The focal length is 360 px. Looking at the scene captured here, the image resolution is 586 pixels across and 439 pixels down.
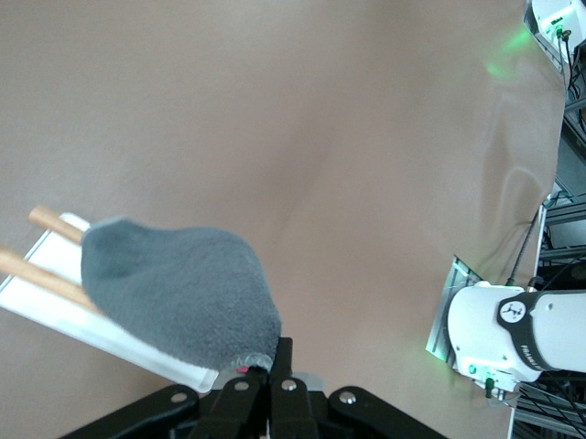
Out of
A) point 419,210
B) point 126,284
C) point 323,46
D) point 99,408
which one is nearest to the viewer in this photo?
point 126,284

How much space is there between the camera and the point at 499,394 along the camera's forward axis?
0.67 m

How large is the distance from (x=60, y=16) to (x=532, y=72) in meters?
1.15

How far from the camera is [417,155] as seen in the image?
68.7 centimetres

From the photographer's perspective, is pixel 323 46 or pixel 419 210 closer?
pixel 323 46

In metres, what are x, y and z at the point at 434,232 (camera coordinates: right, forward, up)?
(0.262, 0.669, -0.017)

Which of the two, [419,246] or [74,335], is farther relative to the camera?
[419,246]

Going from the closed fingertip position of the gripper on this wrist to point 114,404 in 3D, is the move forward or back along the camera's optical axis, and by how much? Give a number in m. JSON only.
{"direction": "forward", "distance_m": 0.204}

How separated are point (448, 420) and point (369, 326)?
8.99 inches

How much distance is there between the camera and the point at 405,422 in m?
0.10

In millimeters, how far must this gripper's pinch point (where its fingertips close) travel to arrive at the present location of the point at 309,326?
347

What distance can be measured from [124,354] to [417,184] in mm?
553

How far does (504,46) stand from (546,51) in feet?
0.81

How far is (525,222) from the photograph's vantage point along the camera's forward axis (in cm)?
83.7

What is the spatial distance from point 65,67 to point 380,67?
526mm

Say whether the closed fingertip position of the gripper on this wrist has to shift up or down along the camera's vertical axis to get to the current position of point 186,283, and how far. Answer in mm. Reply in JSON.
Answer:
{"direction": "up", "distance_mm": 33}

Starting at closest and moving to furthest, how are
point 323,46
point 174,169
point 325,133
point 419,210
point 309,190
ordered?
1. point 174,169
2. point 309,190
3. point 325,133
4. point 323,46
5. point 419,210

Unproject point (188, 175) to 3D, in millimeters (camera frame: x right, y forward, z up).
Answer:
(-138, 455, 62)

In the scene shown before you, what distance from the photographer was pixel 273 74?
0.55 m

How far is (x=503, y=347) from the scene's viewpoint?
557mm

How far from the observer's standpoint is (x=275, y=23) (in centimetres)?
57.5

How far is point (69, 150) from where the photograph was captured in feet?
1.29

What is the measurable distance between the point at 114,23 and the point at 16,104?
16.0 centimetres

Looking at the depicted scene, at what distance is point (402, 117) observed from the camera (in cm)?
68.8

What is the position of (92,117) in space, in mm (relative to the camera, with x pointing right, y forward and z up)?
(-238, 411, 124)

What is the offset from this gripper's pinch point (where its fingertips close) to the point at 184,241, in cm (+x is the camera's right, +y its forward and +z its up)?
(-5.1, 3.0, 5.2)

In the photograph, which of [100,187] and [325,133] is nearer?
[100,187]
